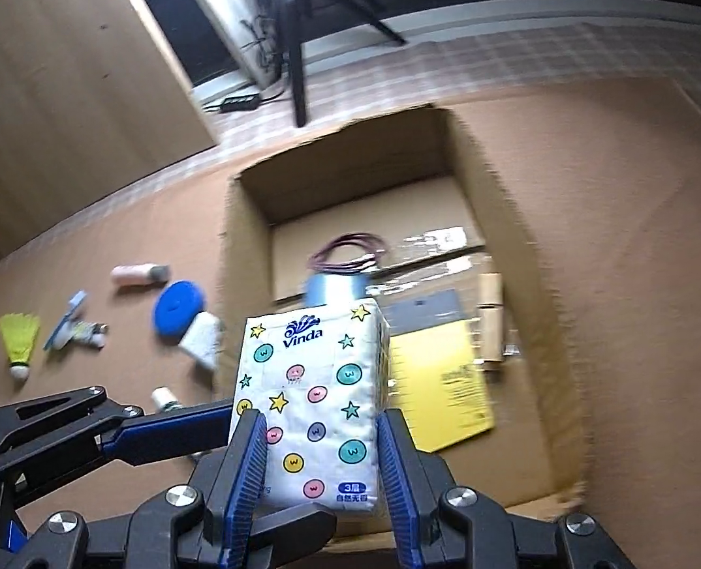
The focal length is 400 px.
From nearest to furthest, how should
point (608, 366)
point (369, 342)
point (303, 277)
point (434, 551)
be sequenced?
point (434, 551) < point (369, 342) < point (608, 366) < point (303, 277)

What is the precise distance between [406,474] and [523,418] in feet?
0.456

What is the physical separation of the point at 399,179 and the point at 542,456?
0.722 feet

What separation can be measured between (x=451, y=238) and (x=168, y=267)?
25.7cm

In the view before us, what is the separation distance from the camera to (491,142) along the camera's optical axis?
312 millimetres

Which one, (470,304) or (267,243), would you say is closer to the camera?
(470,304)

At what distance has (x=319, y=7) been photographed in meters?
0.449

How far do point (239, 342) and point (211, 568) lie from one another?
0.174 meters

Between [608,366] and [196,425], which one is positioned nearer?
[196,425]

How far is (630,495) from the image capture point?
0.156m

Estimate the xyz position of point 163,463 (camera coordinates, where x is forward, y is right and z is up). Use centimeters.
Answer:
(25.3, -13.7, -13.1)

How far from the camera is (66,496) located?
260mm

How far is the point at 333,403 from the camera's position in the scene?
117 mm

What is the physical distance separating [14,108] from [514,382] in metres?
0.648

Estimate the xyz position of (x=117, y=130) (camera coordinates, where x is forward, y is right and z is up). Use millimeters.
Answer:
(424, -290, 203)

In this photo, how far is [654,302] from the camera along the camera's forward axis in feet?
0.670

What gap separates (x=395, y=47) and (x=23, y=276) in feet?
2.144

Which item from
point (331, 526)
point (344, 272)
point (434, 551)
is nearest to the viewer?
point (434, 551)

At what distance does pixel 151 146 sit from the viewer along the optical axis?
44.6cm

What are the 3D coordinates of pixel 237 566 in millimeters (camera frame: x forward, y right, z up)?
(65, -22, -58)

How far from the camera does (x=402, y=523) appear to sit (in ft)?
0.247

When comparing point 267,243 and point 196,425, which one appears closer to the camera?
point 196,425

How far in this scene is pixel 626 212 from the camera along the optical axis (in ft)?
0.790
